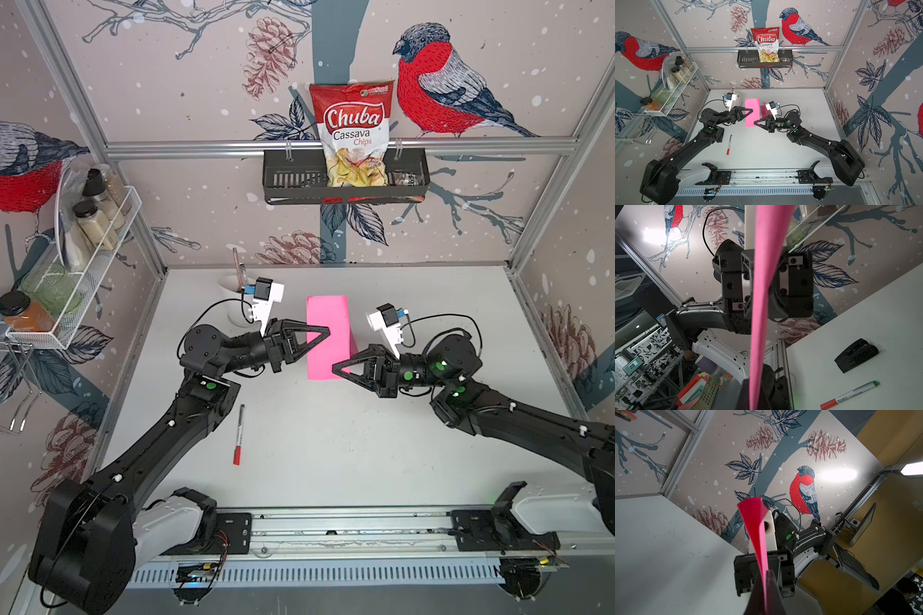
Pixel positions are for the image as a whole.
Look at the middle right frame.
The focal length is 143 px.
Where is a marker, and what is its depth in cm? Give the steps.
Pixel: (850, 395)
Edges: (820, 408), (878, 381)
Size in the image = sqrt((878 - 820)**2 + (408 - 381)**2) = 64 px
Physical size ~ 14.6 cm
Depth = focal length * physical size / size in the image = 143 * 14.6 / 64 = 32.6 cm
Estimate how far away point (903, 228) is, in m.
0.536
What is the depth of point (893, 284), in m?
0.516
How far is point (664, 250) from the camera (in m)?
0.686
